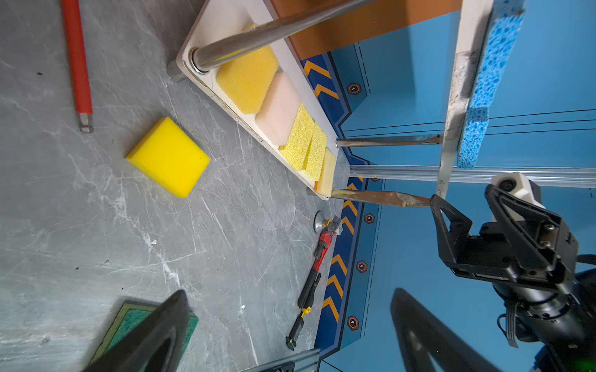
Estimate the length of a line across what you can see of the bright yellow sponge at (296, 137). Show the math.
Real size ≈ 12.4 cm
Edges: (289, 163), (305, 109)
Size in the image = sqrt((305 - 289)^2 + (163 - 109)^2) = 56 px
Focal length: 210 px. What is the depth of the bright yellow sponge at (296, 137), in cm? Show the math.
Distance from the camera = focal length * real size / size in the image = 210 * 12.4 / 56 = 46.5 cm
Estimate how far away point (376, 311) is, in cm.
78.1
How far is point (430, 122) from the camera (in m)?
0.679
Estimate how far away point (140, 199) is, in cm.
28.3
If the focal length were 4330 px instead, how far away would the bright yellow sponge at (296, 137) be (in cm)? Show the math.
Distance from the camera = focal length * real size / size in the image = 4330 * 12.4 / 56 = 958.8 cm
